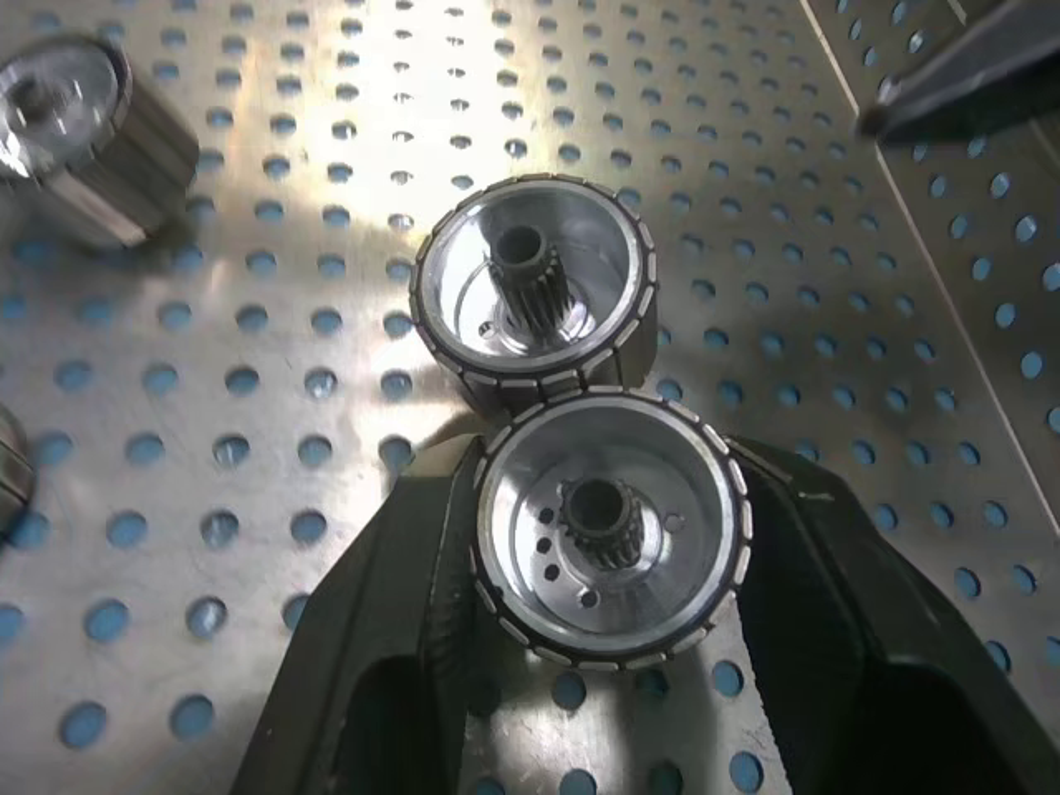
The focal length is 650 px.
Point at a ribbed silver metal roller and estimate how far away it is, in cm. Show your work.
Location: (96, 153)
Edge pixels: (20, 202), (148, 85)
Span in the image = √((148 − 20)² + (202 − 85)²) = 173 px
Actual span ≈ 3.3 cm
Depth = focal length × actual span / span in the image = 650 × 3.3 / 173 = 12.4 cm
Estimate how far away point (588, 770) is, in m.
0.103
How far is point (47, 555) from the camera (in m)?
0.105
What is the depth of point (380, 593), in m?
0.069
